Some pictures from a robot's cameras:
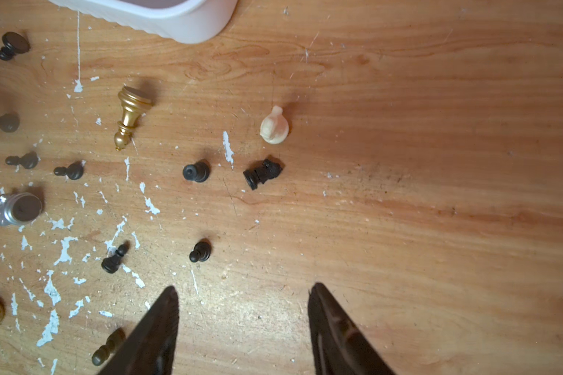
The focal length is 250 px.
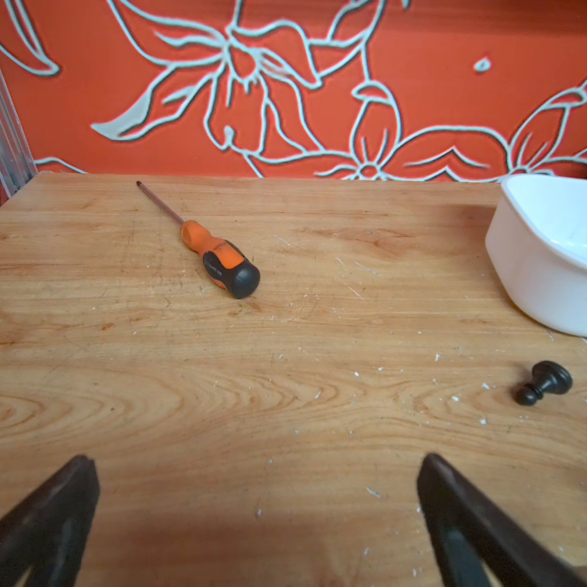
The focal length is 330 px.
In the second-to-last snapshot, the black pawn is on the left.
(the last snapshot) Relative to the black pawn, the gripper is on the left.
